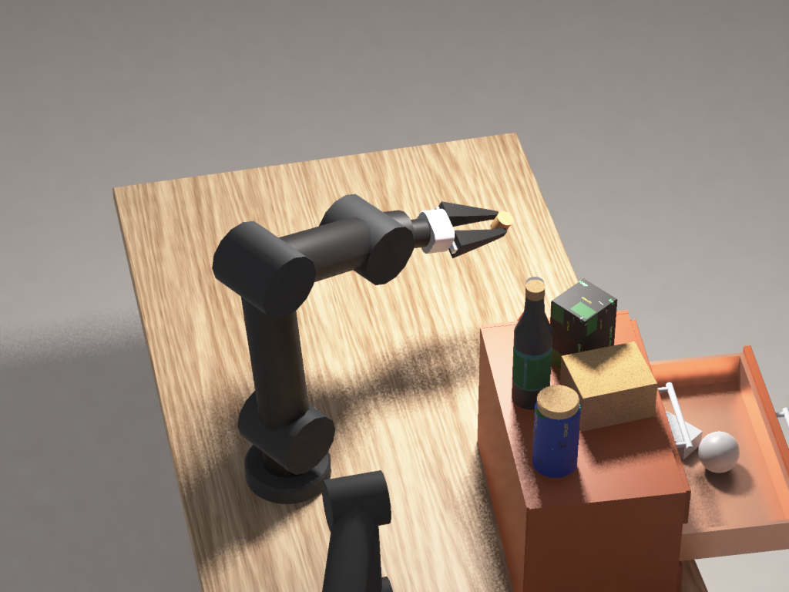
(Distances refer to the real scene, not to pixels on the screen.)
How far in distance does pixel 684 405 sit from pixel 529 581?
18.99 inches

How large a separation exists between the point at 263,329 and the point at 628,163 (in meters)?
2.369

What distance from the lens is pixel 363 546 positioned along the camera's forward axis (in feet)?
12.676

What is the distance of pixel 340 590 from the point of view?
3.818 meters

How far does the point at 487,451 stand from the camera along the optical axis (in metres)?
4.340

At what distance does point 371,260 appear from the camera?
428.6cm

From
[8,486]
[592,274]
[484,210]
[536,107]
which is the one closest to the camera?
[484,210]

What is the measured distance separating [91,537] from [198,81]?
1.567 metres

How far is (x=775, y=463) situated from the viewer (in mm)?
4215

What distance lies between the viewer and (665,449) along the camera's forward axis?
13.344 feet

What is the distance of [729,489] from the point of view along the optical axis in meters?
4.232

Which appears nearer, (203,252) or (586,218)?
(203,252)

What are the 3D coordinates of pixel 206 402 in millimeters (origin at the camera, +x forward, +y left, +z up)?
(4522, 322, -183)

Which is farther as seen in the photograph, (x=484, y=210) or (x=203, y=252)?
(x=203, y=252)

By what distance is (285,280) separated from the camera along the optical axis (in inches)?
158.08

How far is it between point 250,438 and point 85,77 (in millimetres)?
2443

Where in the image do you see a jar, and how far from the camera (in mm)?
(556, 432), 3948 mm

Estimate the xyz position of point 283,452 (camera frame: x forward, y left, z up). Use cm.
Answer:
(425.6, 18.0, -25.3)
